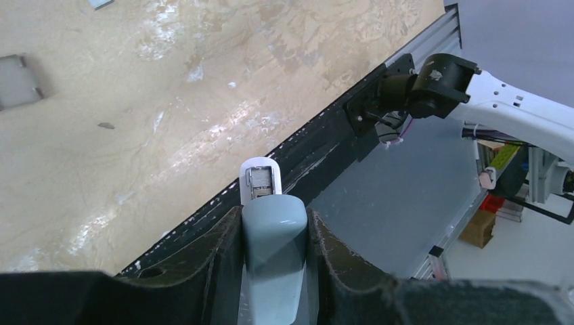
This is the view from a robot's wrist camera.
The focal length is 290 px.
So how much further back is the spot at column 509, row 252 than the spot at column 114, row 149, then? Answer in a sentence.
Behind the spot at column 114, row 149, at a greater camera distance, sits the spot at column 509, row 252, by 192.6 centimeters.

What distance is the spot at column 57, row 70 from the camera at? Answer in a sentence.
The spot at column 57, row 70 has a depth from the camera of 26.7 centimeters.

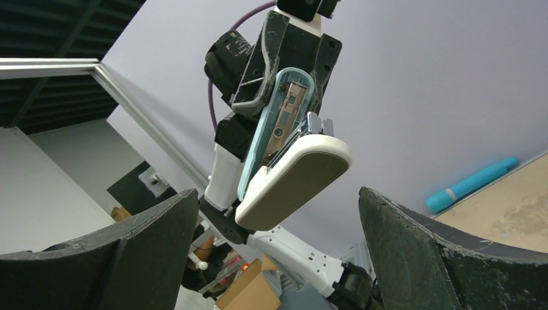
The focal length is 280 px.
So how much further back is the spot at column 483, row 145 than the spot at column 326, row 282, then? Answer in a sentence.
Behind the spot at column 326, row 282, at a greater camera distance, sits the spot at column 483, row 145, by 16.6 centimeters.

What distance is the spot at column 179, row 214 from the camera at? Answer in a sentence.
The spot at column 179, row 214 has a depth from the camera of 11.9 centimeters.

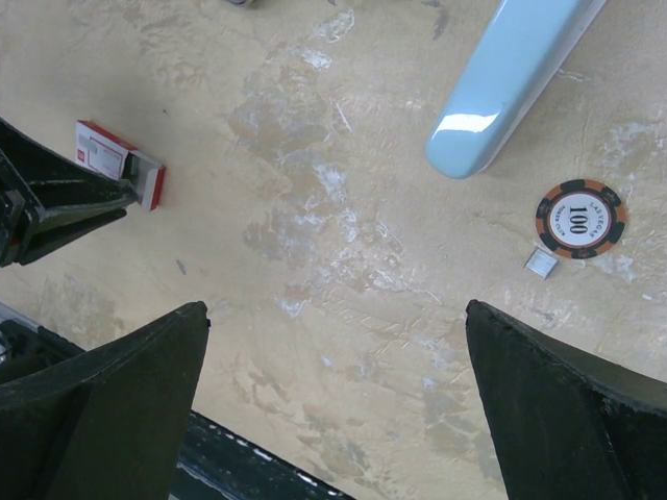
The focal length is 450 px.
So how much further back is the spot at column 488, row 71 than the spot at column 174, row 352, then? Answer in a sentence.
Behind the spot at column 174, row 352, at a greater camera distance, sits the spot at column 488, row 71, by 6.8 centimeters.

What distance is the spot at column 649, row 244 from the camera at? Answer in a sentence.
The spot at column 649, row 244 has a depth from the camera of 21.1 centimeters.

